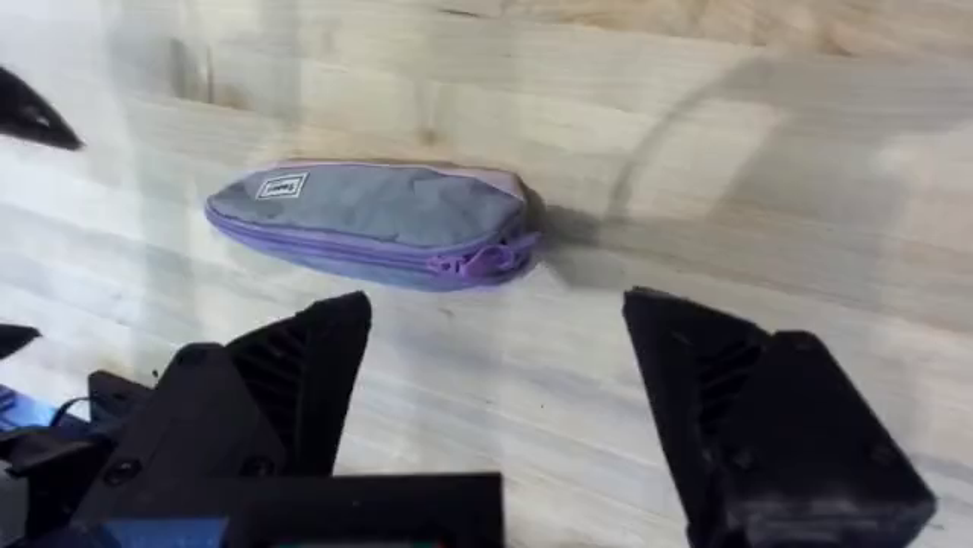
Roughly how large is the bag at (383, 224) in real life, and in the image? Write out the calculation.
Actual span ≈ 22.3 cm
Endpoints: (208, 219), (538, 230)
Apparent span = √((538 - 208)² + (230 - 219)²) = 330 px
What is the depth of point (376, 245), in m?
0.327
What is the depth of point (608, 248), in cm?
37.3
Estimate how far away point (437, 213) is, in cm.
31.3
